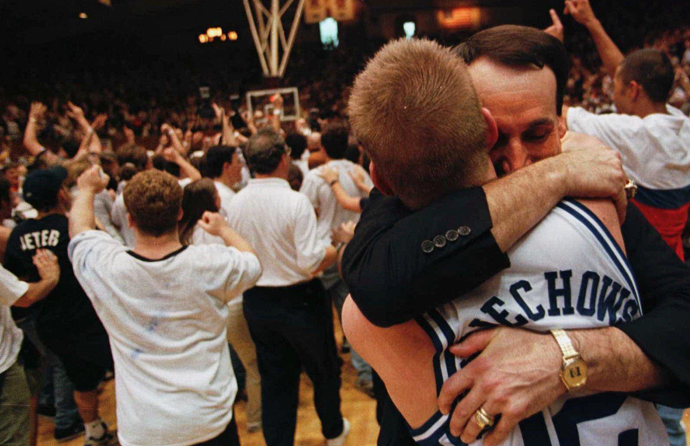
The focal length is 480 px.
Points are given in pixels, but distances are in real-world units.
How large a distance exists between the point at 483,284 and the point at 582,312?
19cm

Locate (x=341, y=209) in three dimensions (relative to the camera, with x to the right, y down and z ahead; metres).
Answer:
(-0.02, -0.11, 3.90)

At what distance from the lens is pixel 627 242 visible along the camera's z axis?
1.00 meters

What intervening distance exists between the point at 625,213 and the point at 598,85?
529 inches

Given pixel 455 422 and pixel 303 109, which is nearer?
pixel 455 422

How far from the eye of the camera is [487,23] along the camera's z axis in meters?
17.9

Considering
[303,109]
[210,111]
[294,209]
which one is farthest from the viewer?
[303,109]

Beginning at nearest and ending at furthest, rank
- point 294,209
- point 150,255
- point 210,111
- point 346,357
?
point 150,255 → point 294,209 → point 346,357 → point 210,111

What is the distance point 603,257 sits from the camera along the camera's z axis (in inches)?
30.6

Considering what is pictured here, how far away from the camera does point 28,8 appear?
11.3m

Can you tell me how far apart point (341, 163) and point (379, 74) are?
121 inches

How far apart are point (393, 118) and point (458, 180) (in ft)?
0.53

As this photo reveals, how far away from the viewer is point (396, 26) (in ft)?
57.5

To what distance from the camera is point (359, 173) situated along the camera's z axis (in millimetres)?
3562

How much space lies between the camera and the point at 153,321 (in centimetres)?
209

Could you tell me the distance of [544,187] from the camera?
31.1 inches

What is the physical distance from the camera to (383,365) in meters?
0.93

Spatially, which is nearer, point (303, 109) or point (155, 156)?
point (155, 156)

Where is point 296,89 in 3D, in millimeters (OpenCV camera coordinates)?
(-758, -2106, 7561)

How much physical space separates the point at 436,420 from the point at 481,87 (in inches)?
27.3

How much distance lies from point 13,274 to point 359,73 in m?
2.99

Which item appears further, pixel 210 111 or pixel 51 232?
pixel 210 111

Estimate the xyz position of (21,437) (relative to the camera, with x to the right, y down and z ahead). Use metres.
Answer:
(-1.73, 1.15, 2.66)
